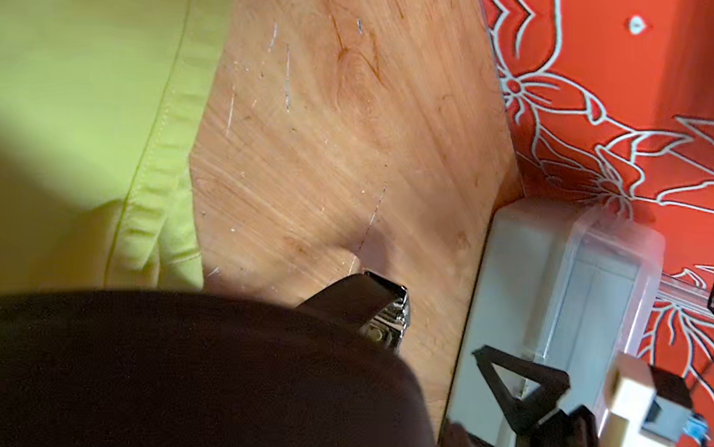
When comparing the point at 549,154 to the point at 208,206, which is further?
the point at 549,154

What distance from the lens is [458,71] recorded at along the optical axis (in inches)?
15.69

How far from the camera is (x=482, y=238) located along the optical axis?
59.7cm

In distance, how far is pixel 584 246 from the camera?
525 mm

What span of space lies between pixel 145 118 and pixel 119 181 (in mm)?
22

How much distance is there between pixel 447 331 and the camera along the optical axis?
23.39 inches

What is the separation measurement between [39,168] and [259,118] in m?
0.115

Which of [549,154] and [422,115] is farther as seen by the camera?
[549,154]

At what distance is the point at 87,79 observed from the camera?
0.137 meters

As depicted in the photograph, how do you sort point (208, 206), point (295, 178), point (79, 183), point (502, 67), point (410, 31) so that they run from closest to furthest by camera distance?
point (79, 183) < point (208, 206) < point (295, 178) < point (410, 31) < point (502, 67)

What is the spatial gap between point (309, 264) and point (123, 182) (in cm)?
16.5

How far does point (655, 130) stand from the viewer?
455mm

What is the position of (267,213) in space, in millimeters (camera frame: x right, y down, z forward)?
(-50, -6, 269)

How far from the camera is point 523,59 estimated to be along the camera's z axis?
46.7 centimetres

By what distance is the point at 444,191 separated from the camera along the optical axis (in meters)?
0.454

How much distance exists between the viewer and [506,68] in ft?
1.622

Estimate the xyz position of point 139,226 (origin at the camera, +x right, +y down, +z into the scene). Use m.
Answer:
(-0.077, 0.000, 0.175)

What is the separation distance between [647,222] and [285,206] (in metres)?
0.603

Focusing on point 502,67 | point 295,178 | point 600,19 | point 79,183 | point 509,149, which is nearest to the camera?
point 79,183

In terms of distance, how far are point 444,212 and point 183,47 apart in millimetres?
355

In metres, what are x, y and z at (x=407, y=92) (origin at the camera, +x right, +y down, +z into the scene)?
(0.041, -0.097, 0.345)

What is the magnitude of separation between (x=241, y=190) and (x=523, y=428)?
0.307 m
